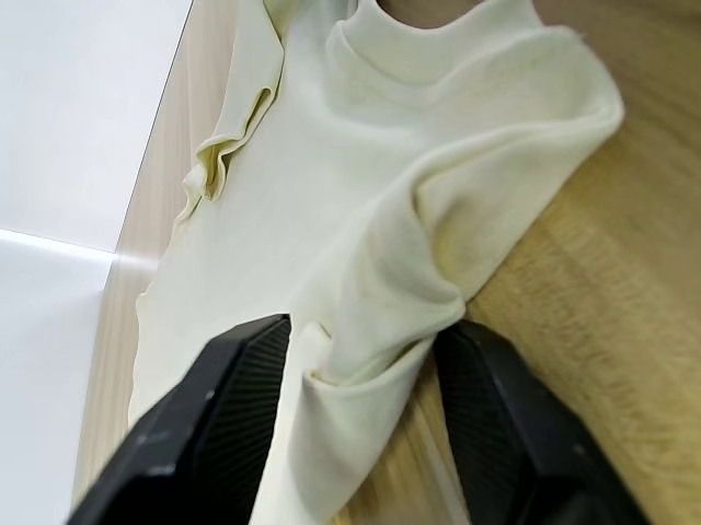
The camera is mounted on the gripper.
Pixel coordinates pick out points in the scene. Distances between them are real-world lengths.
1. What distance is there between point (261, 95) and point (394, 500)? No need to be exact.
Measured point to point, point (261, 95) and point (394, 500) are 24cm apart.
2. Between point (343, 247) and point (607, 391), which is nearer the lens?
In the comparison between point (607, 391) and point (343, 247), the closer to the camera is point (607, 391).
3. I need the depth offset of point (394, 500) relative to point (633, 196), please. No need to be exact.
In this image, point (394, 500) is behind point (633, 196) by roughly 3cm.
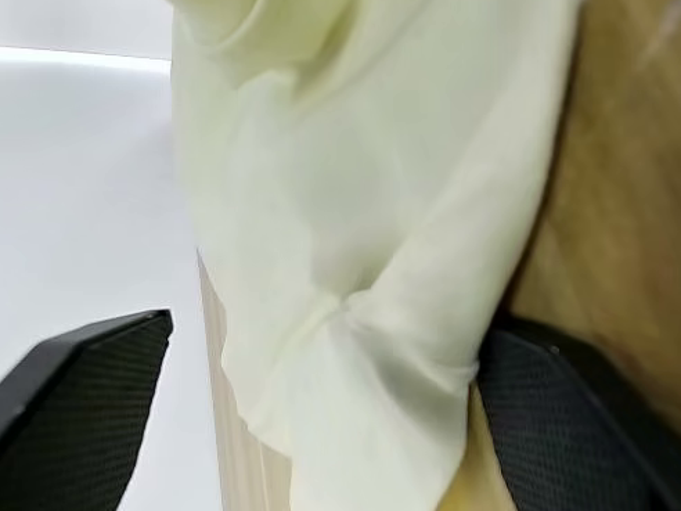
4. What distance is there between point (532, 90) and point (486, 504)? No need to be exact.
Measured point to point, point (532, 90) and point (486, 504) are 8cm apart.
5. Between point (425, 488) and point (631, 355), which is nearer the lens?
In the comparison between point (631, 355) and point (425, 488), the closer to the camera is point (631, 355).
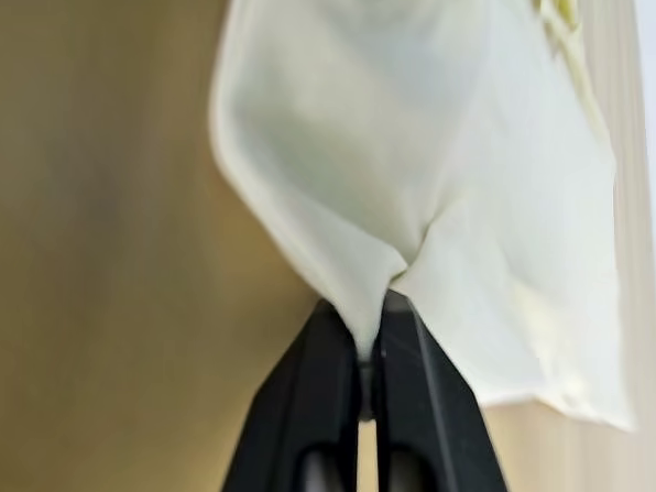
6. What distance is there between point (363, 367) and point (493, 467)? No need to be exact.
Measured point to point, point (363, 367) and point (493, 467) are 3cm apart.
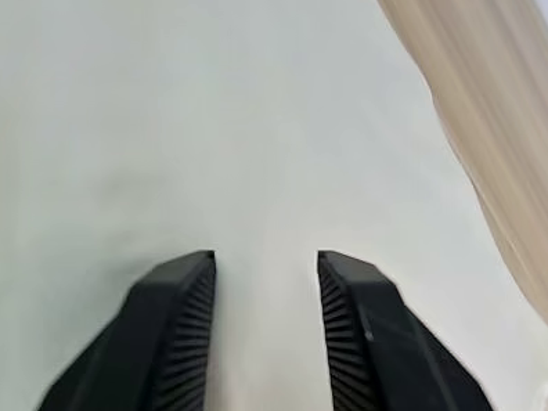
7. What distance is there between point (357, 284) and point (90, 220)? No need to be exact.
Measured point to point, point (357, 284) and point (90, 220) are 6cm apart.
